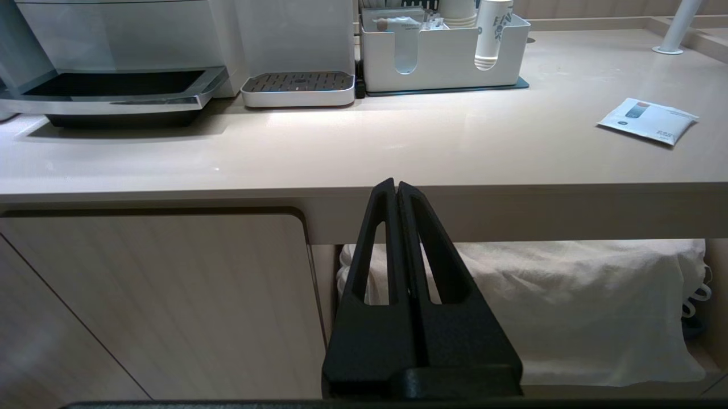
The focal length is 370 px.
Estimate the distance from the camera to the point at (63, 378). Measure in cm. Digits only.
75.8

Estimate the distance from the camera to the point at (210, 245). Measure in cm. Digits only.
49.5

Estimate the distance from the camera to the point at (363, 75). Measure in cm. Digits only.
64.8

Estimate the distance from the camera to the point at (394, 150). Measure in cm. Digits only.
50.8

